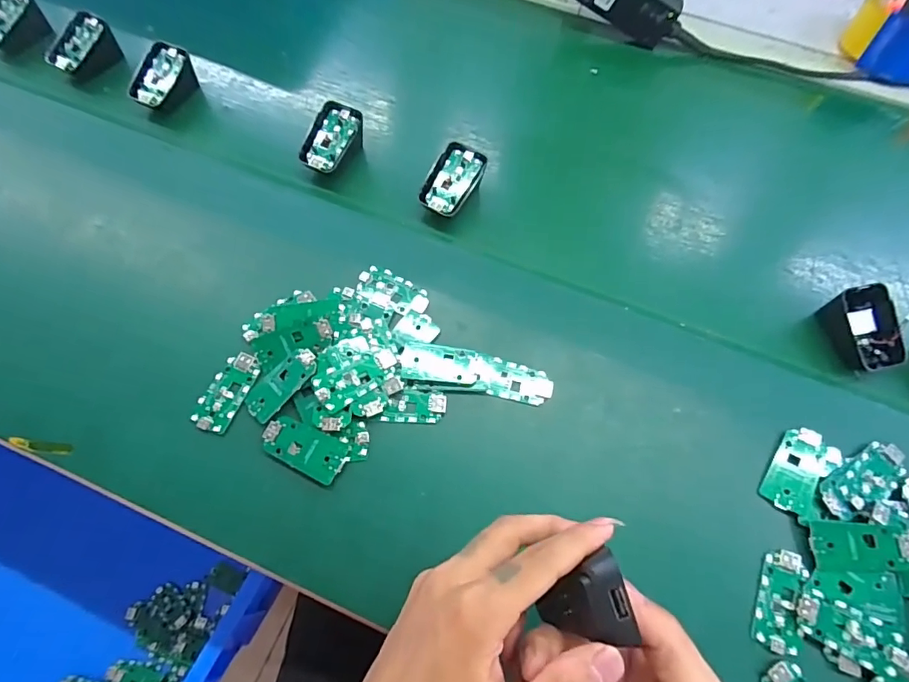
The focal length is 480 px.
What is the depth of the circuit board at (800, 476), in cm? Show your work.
Endpoints: (821, 435), (784, 512)
True span ≈ 6.4 cm
Span in the image = √((821 − 784)² + (512 − 435)²) = 85 px
Depth = focal length × true span / span in the image = 480 × 6.4 / 85 = 36.1 cm
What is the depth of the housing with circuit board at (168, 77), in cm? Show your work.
Endpoints: (182, 49), (151, 109)
True span ≈ 7.2 cm
Span in the image = √((182 − 151)² + (109 − 49)²) = 68 px
Depth = focal length × true span / span in the image = 480 × 7.2 / 68 = 50.8 cm
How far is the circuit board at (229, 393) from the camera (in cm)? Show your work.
Endpoints: (249, 353), (202, 431)
True span ≈ 7.1 cm
Span in the image = √((249 − 202)² + (431 − 353)²) = 91 px
Depth = focal length × true span / span in the image = 480 × 7.1 / 91 = 37.5 cm
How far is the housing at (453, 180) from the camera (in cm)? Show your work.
Endpoints: (471, 148), (434, 213)
True span ≈ 7.1 cm
Span in the image = √((471 − 434)² + (213 − 148)²) = 75 px
Depth = focal length × true span / span in the image = 480 × 7.1 / 75 = 45.4 cm
